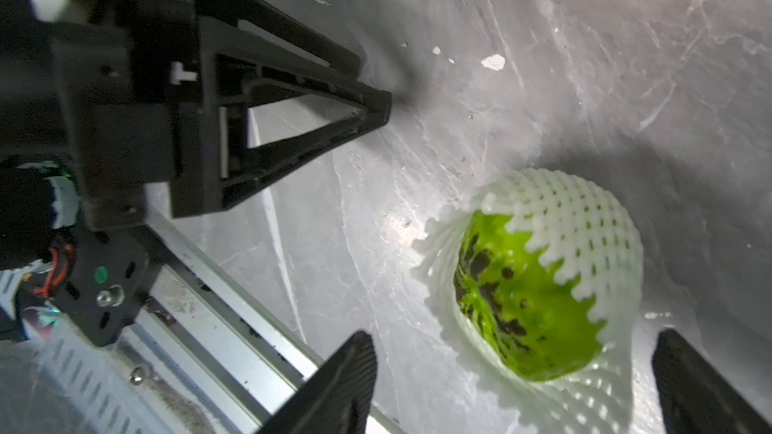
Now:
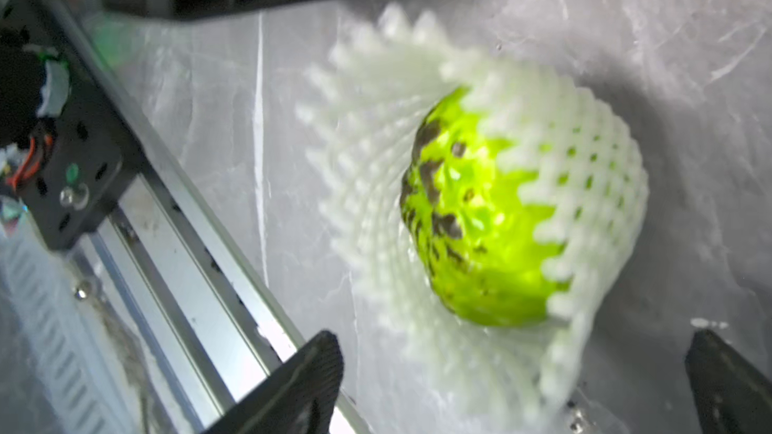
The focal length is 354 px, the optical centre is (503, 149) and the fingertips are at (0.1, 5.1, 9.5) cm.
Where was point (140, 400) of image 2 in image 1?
out of view
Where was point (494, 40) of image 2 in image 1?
[466, 111]
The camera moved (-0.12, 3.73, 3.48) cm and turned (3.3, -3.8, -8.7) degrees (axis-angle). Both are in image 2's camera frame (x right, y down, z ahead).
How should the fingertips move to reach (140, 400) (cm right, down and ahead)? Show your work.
Match in image 1: out of view, so can't triangulate
Estimated depth ≈ 18.1 cm
Right of the camera ≈ -18.6 cm
Down from the camera ≈ 12.0 cm
From the fingertips = (right, down, depth) − fingertips = (-18.6, 12.0, 18.1) − (0.1, 5.1, 9.5) = (-18.7, 6.9, 8.6) cm
Would the fingertips close on that exact spot? no
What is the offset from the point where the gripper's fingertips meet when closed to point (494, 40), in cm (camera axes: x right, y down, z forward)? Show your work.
Match in image 1: (466, 111)
Lens distortion: small
With the camera's turn undone = (466, 111) rotated by (-3.3, 3.8, 8.7) degrees = (494, 128)
Parallax in y = 128 − 40 = 88 px
Pixels from centre = 128 − 149 = -21 px
Depth = (focal length × move down − pixels from centre × move ahead) ÷ parallax = (354 × 3.73 − (-21) × 3.48) ÷ 88 = (1320.42 − (-73.08)) ÷ 88 = 1393.5 ÷ 88 = 15.8 cm
Right of the camera ≈ -0.4 cm
Down from the camera ≈ -4.6 cm
From the fingertips = (right, down, depth) − fingertips = (-0.4, -4.6, 15.8) − (0.1, 5.1, 9.5) = (-0.5, -9.7, 6.3) cm
Would the fingertips close on that exact spot? no
